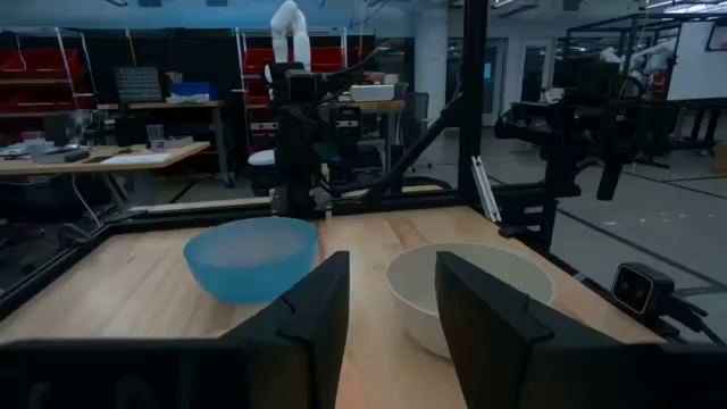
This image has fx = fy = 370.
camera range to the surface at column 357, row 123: 24 in
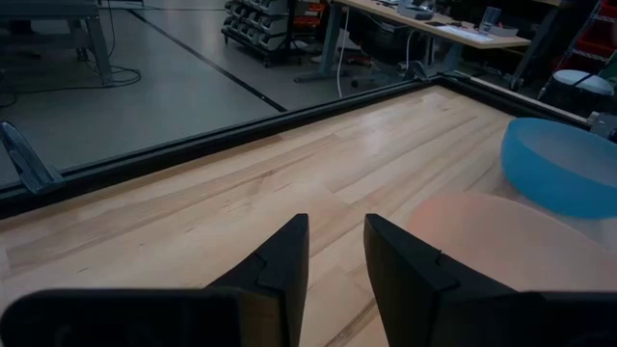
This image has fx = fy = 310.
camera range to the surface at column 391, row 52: 104 in
